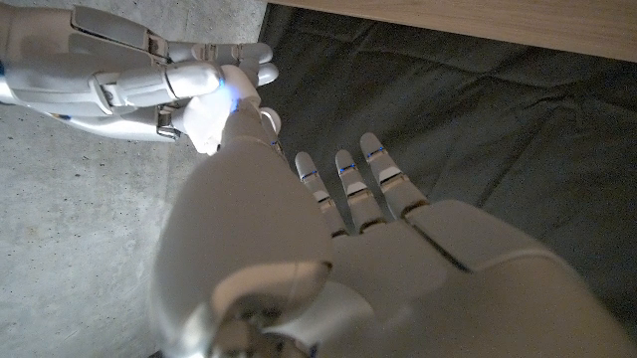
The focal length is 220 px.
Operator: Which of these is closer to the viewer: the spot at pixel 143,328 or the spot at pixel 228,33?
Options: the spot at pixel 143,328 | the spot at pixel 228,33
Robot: the spot at pixel 228,33
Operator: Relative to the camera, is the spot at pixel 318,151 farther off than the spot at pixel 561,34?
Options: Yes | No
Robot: Yes
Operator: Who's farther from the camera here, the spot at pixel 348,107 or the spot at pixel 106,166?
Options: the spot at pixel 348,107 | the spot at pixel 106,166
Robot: the spot at pixel 106,166
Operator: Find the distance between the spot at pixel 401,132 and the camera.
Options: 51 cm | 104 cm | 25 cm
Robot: 51 cm
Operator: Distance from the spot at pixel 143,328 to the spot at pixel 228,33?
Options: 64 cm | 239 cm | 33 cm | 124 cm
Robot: 124 cm
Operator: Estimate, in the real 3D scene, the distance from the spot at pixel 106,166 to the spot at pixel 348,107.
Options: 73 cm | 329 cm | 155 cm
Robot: 73 cm
